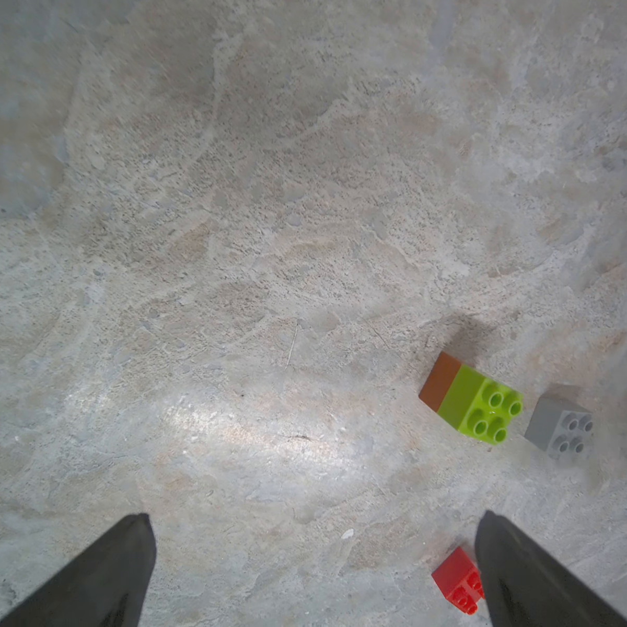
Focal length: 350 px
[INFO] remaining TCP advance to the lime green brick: 0.088 metres
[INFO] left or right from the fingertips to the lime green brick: right
